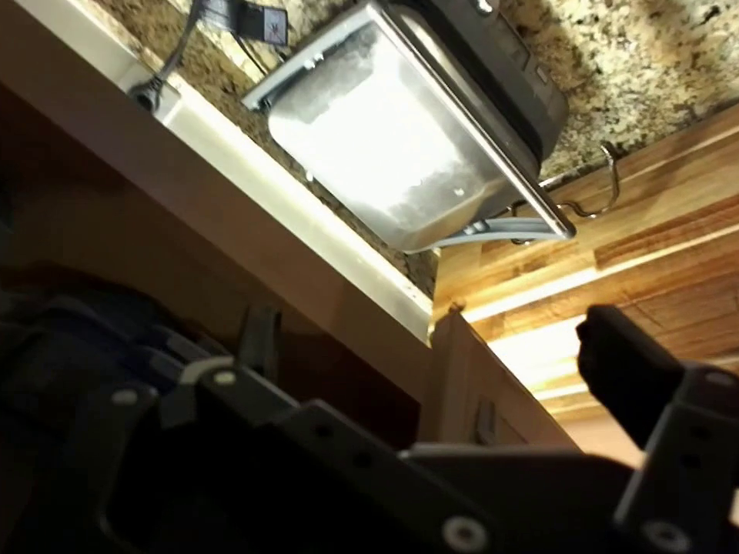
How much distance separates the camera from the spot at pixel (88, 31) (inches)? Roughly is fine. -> Depth: 26 in.
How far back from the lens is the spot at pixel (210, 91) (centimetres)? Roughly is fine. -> Looks like 74 cm.
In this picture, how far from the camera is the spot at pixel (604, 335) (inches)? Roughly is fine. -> The spot at pixel (604, 335) sits about 6 in away.
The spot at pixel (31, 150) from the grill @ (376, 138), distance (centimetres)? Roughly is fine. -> I get 45 cm.
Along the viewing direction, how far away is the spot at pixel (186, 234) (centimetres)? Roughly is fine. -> Around 26 cm.
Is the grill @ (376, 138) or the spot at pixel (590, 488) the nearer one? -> The spot at pixel (590, 488) is nearer.
